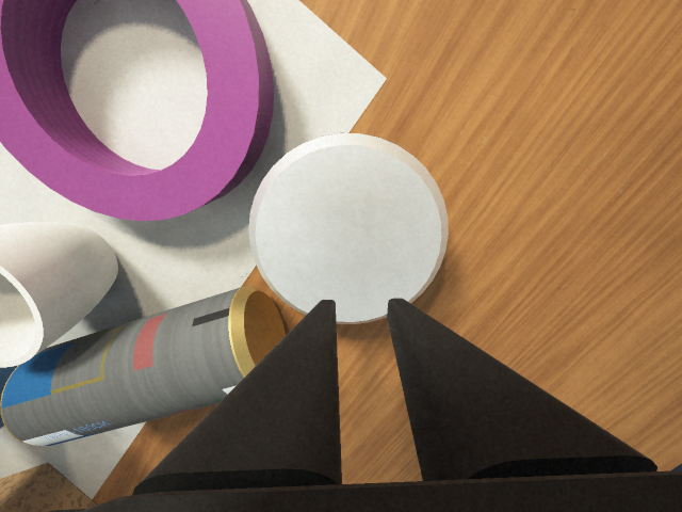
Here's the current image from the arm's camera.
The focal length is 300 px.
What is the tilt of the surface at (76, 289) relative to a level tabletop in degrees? Roughly 85°
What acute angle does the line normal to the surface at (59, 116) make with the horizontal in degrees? Roughly 0°
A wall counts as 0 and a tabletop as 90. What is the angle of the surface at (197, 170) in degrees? Roughly 90°
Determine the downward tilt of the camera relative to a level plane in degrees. Roughly 69°
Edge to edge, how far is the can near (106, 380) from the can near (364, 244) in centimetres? Roughly 1.4 cm
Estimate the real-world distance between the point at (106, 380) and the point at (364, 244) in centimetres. Roughly 13.2 cm
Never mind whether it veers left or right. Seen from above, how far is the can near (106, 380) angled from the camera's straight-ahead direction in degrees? Roughly 67°
